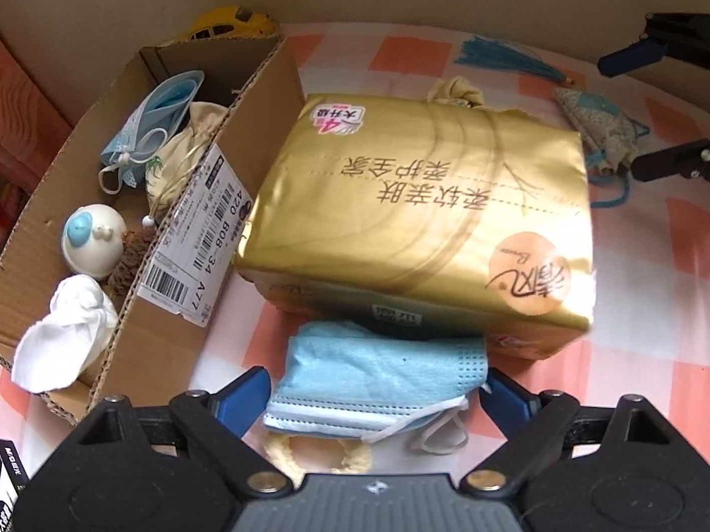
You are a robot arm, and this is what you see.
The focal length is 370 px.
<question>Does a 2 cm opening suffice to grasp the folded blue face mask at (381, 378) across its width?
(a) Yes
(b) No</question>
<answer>(b)</answer>
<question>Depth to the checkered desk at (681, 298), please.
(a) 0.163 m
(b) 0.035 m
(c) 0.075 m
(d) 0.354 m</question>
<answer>(a)</answer>
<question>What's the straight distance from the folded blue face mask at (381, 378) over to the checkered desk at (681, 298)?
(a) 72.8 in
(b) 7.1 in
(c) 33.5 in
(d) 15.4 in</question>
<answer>(b)</answer>
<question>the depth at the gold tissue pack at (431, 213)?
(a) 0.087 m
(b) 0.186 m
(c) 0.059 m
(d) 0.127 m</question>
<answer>(d)</answer>
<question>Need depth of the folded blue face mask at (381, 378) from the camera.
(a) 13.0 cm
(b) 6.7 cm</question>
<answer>(a)</answer>
